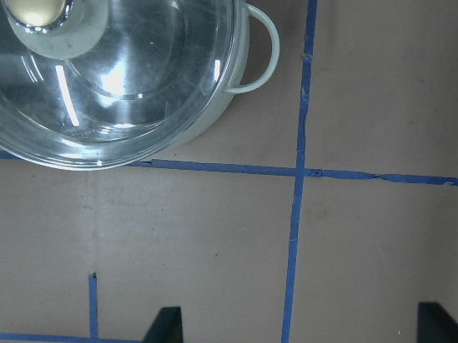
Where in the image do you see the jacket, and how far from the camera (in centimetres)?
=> The camera can't see the jacket from here.
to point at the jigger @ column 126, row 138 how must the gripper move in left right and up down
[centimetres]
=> This photo doesn't show any jigger.
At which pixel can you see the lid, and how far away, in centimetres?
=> column 134, row 73, 33.4 centimetres
